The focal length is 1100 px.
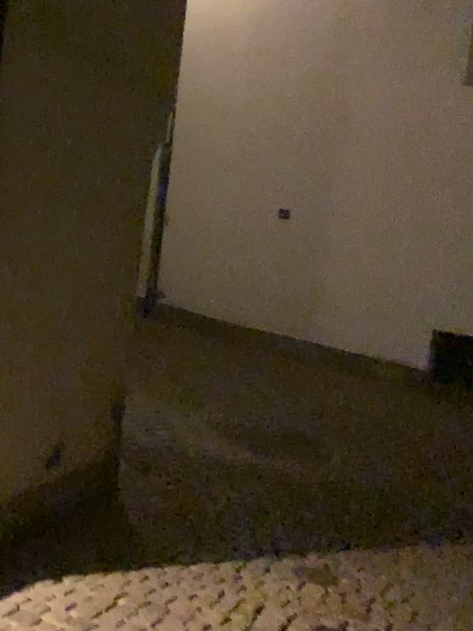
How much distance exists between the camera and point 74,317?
470cm

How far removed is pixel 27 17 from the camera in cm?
410

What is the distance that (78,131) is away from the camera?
454 cm

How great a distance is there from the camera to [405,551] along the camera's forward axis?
5.11m

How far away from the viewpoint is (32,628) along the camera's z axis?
377 cm

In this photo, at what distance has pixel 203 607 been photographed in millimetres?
4176

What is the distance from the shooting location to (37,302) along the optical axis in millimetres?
4454
